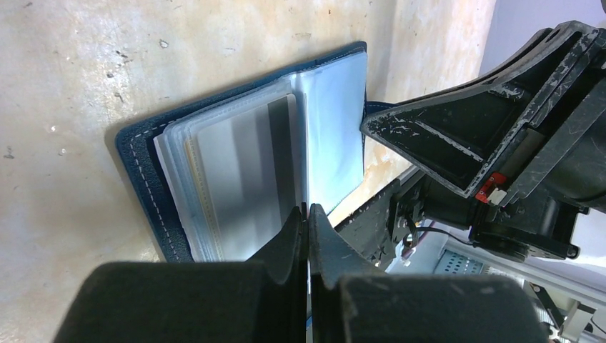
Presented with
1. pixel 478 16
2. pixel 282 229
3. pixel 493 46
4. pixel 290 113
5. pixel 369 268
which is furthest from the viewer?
pixel 493 46

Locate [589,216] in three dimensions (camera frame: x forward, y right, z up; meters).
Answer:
(0.301, 0.277, -0.045)

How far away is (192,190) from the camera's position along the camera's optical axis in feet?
0.39

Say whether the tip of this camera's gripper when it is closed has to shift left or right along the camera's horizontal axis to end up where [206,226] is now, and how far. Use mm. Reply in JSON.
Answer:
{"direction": "left", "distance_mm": 43}

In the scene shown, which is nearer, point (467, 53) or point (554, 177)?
point (554, 177)

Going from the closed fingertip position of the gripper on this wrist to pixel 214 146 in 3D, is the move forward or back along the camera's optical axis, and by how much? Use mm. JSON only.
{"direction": "back", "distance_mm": 28}

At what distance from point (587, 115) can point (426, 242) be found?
419 mm

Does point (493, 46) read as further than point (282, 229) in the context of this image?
Yes

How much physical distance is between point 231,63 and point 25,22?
0.207 ft

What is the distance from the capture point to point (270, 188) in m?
0.16

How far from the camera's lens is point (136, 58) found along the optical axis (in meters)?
0.10

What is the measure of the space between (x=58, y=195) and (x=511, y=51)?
25.90 inches

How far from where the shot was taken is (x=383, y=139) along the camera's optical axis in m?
0.21

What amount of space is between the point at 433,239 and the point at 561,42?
491 mm

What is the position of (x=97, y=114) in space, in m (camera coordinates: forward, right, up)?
(0.091, -0.063, 0.017)

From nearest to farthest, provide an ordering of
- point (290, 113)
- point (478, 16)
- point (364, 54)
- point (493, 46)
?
1. point (290, 113)
2. point (364, 54)
3. point (478, 16)
4. point (493, 46)

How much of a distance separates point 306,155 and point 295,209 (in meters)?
0.05

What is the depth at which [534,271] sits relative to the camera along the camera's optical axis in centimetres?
64.8

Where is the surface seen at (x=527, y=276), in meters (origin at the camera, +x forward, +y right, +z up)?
(0.650, 0.468, -0.223)

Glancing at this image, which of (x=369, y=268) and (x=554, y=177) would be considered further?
(x=554, y=177)

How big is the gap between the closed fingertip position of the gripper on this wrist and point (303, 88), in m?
0.06

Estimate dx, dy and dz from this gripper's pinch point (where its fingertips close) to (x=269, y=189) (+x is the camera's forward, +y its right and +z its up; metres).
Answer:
(0.007, -0.019, 0.010)

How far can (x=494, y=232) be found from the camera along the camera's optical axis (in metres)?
0.32

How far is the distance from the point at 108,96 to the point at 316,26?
4.25 inches

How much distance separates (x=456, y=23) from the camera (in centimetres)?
35.2

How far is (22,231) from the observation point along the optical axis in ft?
0.28

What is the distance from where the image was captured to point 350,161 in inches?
8.53
